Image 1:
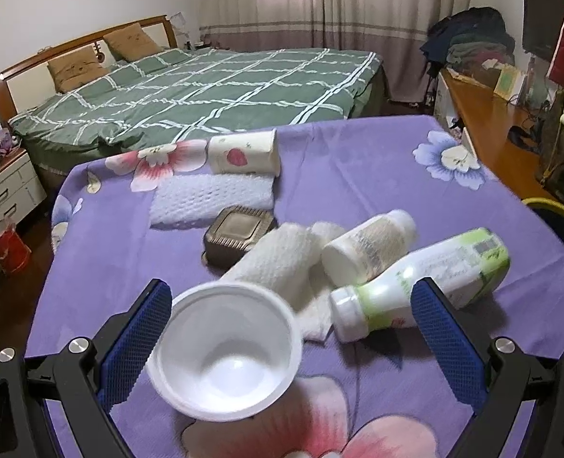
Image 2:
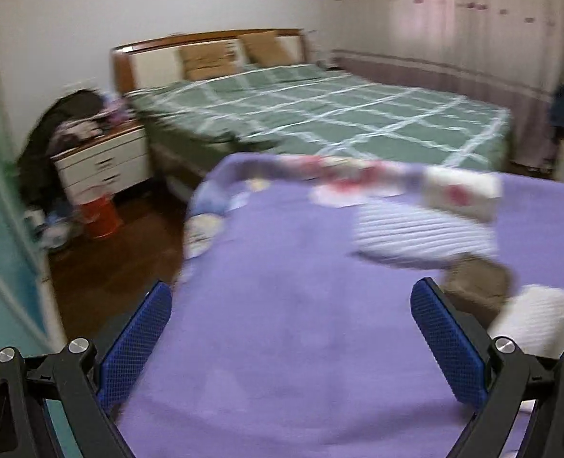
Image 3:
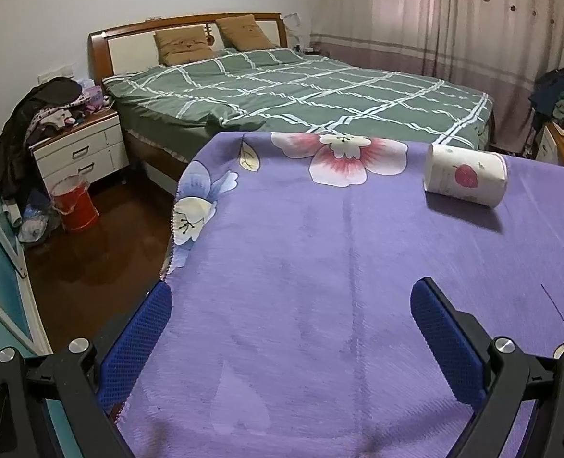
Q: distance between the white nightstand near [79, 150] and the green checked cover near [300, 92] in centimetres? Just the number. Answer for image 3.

128.6

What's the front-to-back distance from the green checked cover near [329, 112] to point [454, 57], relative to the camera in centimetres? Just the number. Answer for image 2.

83.6

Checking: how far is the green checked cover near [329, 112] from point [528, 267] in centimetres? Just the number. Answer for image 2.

125.6

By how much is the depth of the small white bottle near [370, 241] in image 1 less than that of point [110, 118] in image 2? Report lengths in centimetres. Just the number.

130.2

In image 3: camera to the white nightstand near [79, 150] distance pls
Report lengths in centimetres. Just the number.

136.8

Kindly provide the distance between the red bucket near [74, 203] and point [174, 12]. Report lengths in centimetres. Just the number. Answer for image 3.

163.8

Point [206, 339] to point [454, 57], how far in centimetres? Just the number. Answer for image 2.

313.9

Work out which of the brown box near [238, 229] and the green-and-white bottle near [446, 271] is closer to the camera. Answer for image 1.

green-and-white bottle

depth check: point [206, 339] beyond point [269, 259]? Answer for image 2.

nope

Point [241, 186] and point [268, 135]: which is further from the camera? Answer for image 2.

point [268, 135]

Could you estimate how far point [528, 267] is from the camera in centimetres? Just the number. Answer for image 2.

22.1

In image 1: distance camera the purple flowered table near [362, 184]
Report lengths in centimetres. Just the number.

36.0

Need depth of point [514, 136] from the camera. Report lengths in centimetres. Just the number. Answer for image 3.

205.5

